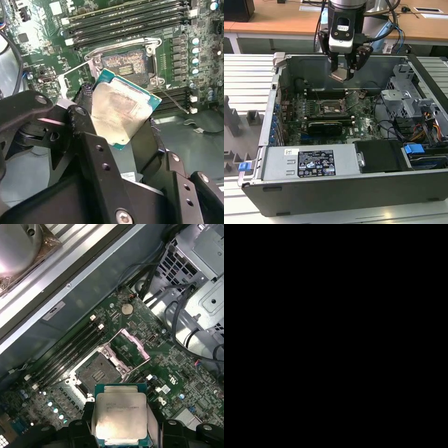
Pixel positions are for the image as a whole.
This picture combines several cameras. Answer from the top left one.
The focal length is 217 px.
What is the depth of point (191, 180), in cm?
11.1
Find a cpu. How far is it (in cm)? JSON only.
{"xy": [119, 110], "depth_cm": 14.6}
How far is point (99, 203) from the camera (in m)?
0.063
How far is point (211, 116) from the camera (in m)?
0.321
